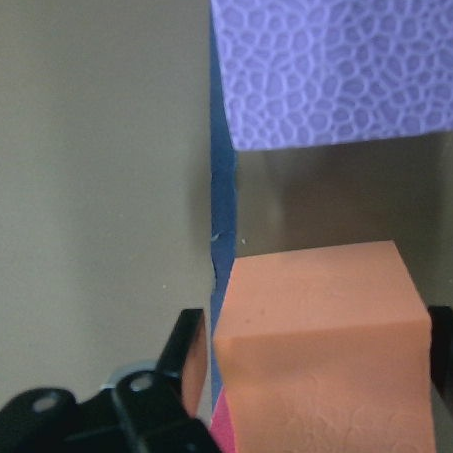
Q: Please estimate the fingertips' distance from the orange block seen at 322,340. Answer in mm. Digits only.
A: 34
